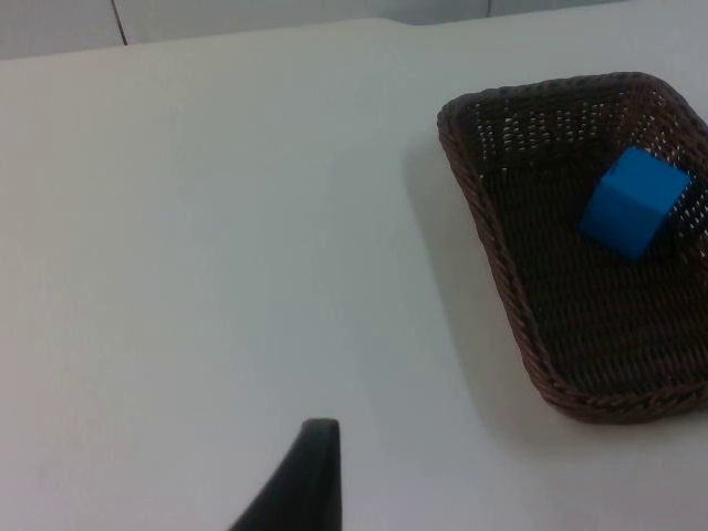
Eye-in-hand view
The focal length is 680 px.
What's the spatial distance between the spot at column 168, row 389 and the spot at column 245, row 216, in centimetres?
16.4

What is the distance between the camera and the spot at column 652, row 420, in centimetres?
42.4

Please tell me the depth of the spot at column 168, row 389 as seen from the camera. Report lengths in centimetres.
44.7

